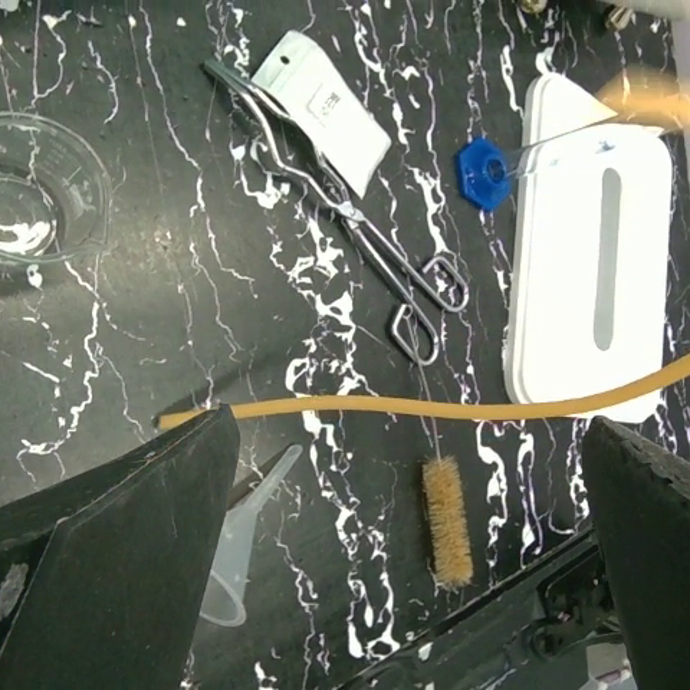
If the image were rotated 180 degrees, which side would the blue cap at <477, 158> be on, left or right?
left

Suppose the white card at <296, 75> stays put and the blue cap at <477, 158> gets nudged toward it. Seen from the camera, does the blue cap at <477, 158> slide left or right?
left

